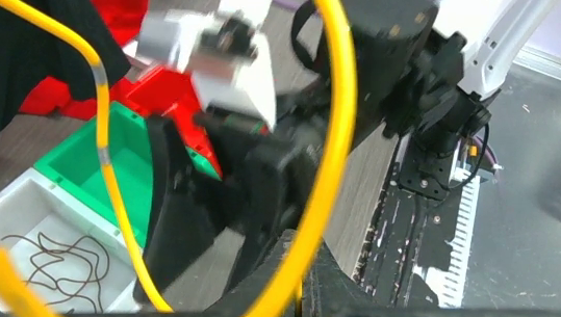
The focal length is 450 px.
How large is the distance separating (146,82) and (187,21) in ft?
1.260

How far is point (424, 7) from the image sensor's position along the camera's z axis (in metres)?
0.254

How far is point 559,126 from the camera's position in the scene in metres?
0.730

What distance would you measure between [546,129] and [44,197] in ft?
2.426

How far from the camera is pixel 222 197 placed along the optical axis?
303 mm

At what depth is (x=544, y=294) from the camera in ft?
1.824

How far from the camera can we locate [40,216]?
20.62 inches

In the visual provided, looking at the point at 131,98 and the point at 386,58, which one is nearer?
the point at 386,58

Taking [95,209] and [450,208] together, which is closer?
[95,209]

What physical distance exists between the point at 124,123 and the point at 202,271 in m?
0.202

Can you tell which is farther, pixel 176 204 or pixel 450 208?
pixel 450 208

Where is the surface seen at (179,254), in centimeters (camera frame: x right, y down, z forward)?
(-6.6, 6.3, 29.7)

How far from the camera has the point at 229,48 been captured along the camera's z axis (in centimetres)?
22.0

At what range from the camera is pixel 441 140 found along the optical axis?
62.4 cm

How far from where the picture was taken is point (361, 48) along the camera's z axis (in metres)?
0.244

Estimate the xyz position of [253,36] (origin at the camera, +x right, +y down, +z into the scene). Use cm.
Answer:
(-1.3, -6.0, 22.7)

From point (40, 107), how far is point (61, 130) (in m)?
0.042

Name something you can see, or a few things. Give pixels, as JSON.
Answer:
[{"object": "glossy yellow cable", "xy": [338, 140]}]
